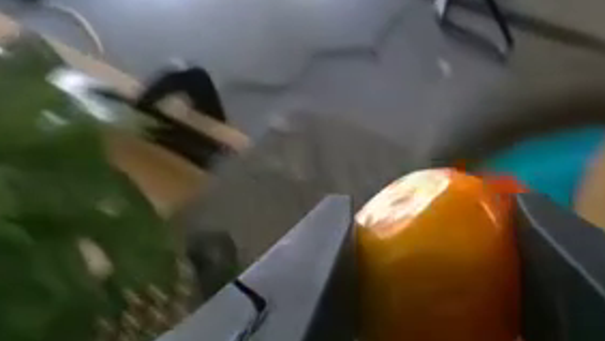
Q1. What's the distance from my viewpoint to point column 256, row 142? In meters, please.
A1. Roughly 0.379 meters

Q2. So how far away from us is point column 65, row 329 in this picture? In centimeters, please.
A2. Roughly 30.3 centimeters

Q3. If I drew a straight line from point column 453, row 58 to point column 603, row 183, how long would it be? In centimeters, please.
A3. Roughly 164.9 centimeters

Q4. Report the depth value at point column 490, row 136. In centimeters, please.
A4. Roughly 25.6 centimeters

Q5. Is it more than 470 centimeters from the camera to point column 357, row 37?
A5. No

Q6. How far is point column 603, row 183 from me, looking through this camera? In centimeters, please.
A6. Roughly 23.3 centimeters

